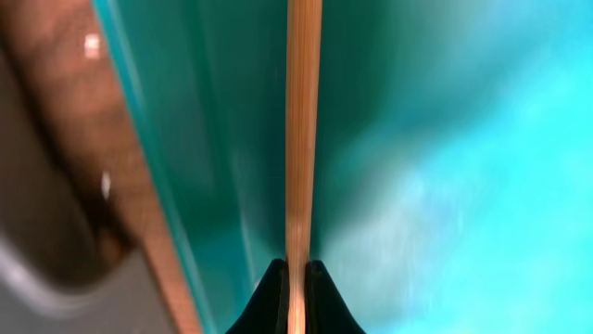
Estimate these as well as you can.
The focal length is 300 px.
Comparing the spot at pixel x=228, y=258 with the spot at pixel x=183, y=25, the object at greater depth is the spot at pixel x=228, y=258.
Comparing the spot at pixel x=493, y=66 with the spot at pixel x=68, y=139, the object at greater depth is the spot at pixel x=68, y=139.
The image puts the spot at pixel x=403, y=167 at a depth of 0.080 m.
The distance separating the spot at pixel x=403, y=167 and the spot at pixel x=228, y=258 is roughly 0.065 m.
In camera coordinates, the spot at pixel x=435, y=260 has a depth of 0.093 m.
